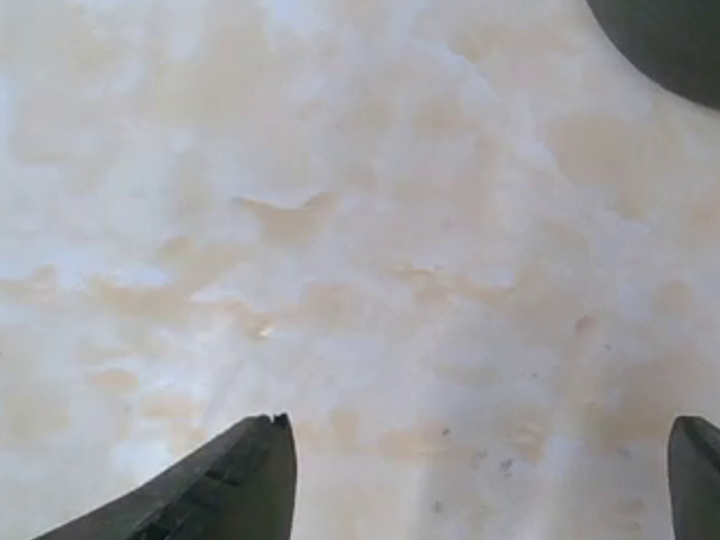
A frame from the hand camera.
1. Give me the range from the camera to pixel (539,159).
22.7 cm
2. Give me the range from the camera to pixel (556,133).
22.7 cm
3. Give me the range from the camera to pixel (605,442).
21.3 cm
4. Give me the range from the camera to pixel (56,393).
25.8 cm
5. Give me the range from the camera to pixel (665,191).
21.7 cm
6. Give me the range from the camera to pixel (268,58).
25.4 cm
